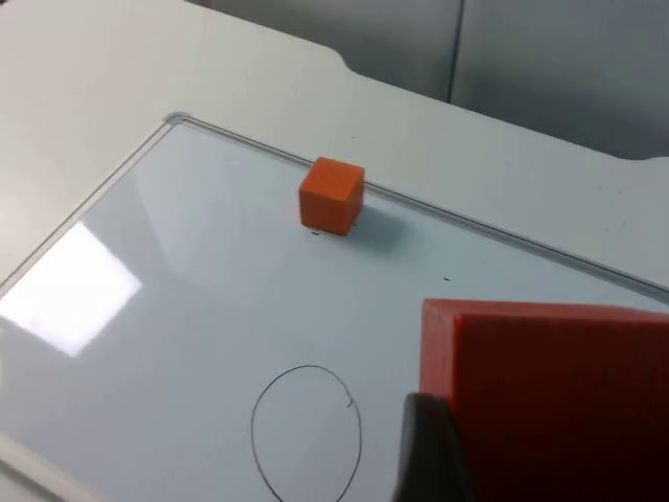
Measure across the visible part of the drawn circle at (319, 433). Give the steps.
Real size ≈ 8.8 cm
Edges: (251, 433), (361, 433)
Size in the image = 361 - 251 = 110 px
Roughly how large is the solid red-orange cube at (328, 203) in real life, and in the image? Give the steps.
Real size ≈ 6.6 cm
Edges: (322, 229), (339, 162)
Size in the image = √((339 - 322)² + (229 - 162)²) = 69 px
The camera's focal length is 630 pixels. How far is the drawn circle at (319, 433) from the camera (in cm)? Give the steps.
Depth = focal length × real size / size in the image = 630 × 8.8 / 110 = 50.4 cm
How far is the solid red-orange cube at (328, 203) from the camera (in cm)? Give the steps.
Depth = focal length × real size / size in the image = 630 × 6.6 / 69 = 60.3 cm
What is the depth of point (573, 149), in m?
0.69
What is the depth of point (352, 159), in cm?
69.6
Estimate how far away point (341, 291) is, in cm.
58.6
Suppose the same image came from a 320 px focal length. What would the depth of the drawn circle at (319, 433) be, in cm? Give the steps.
Depth = focal length × real size / size in the image = 320 × 8.8 / 110 = 25.6 cm
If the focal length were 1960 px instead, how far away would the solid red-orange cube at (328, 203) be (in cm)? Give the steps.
Depth = focal length × real size / size in the image = 1960 × 6.6 / 69 = 187.5 cm
